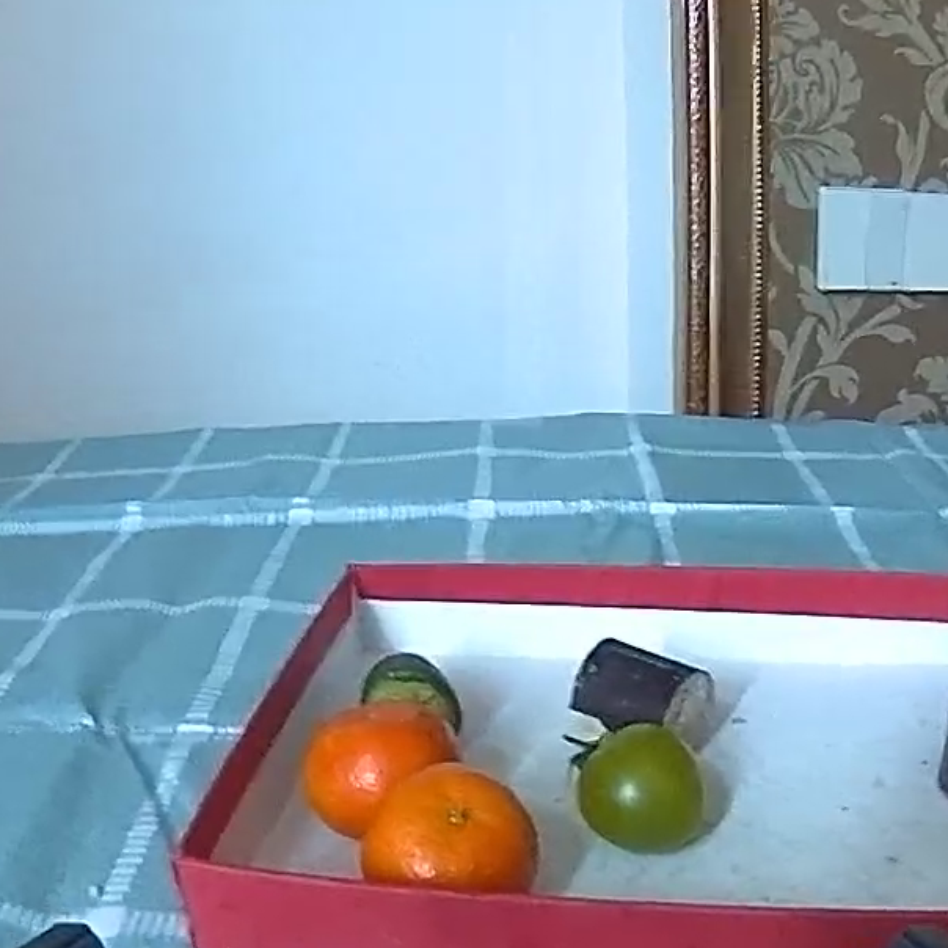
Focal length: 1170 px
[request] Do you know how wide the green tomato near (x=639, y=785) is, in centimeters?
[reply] around 3.4 centimeters
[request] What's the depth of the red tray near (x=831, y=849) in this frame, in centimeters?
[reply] around 31.4 centimeters
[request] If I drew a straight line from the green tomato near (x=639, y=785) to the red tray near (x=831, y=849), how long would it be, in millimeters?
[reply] around 61 millimeters
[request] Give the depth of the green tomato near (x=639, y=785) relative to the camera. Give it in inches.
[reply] around 11.9 inches
